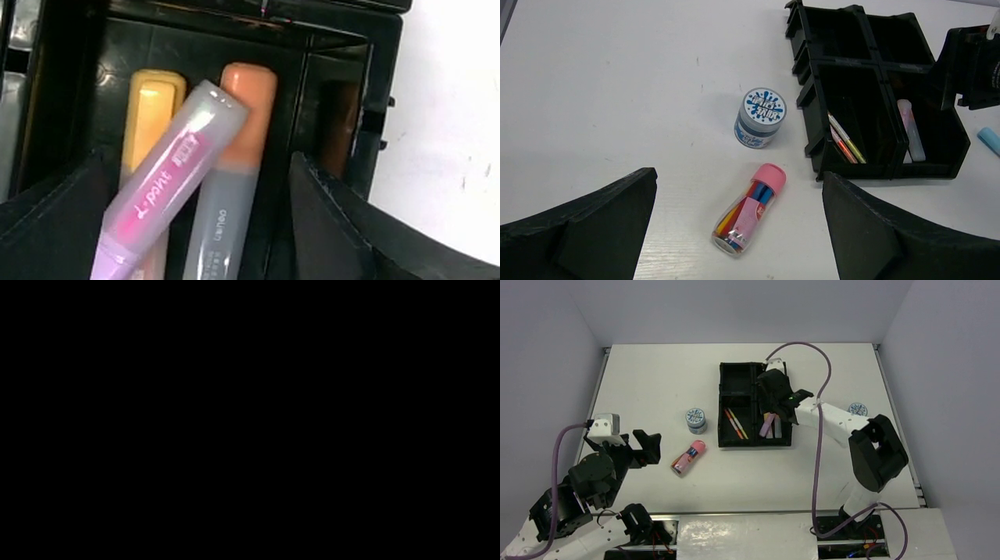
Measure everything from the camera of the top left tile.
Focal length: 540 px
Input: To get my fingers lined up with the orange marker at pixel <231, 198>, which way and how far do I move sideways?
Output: Right by 1.2 cm
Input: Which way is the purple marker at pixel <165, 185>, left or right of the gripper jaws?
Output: Left
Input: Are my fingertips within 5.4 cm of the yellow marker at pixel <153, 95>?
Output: No
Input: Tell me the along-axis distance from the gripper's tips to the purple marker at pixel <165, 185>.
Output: 2.8 cm
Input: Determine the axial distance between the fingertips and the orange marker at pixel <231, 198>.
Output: 3.2 cm
